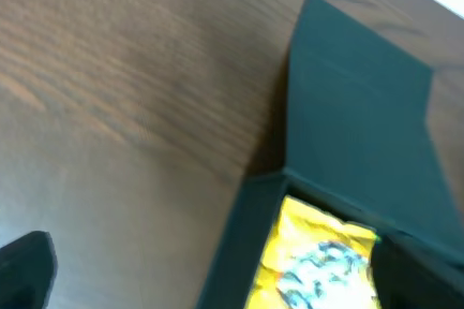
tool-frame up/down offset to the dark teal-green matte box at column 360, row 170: 95 mm down
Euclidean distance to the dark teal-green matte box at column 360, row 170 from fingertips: 249 mm
